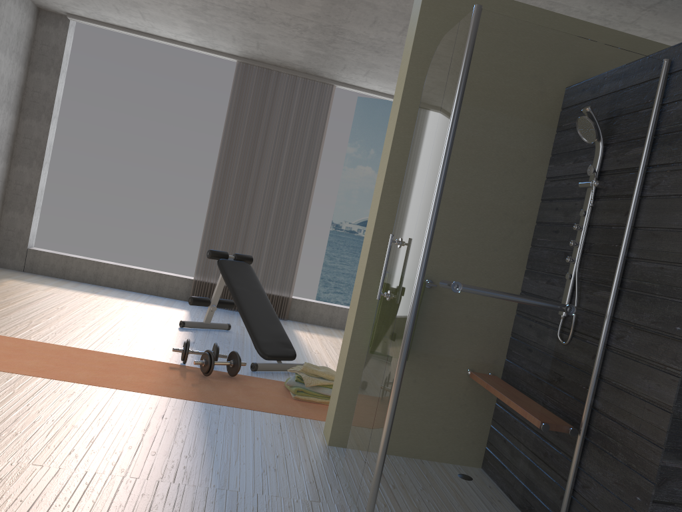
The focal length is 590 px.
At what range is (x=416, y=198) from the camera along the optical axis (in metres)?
2.51

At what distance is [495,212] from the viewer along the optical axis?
7.56 feet

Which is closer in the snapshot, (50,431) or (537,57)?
(537,57)

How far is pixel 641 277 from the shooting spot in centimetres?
230

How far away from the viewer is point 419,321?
90.1 inches

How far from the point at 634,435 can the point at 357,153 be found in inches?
1426

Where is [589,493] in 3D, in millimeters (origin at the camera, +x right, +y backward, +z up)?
(989, -2354, -946)

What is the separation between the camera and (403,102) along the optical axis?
121 inches

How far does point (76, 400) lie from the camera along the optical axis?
3043mm

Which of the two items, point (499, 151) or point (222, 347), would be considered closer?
point (499, 151)

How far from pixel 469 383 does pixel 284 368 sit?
2323 mm

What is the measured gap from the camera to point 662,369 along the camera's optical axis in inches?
83.0

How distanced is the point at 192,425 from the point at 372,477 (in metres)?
1.14

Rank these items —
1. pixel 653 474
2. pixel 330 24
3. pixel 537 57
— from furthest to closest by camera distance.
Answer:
pixel 330 24
pixel 537 57
pixel 653 474

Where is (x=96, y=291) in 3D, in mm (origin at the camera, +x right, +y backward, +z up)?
(-2538, -6126, -370)

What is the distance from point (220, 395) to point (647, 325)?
242cm

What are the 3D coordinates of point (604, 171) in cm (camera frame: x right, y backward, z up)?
(105, -236, 34)

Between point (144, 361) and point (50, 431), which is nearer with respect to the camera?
point (50, 431)

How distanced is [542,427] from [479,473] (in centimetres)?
32

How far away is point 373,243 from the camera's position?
3104 mm

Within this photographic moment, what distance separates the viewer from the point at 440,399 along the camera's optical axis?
2.33 meters

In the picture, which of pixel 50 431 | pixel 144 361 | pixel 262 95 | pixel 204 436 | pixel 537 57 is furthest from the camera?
pixel 262 95

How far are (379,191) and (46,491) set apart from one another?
79.3 inches
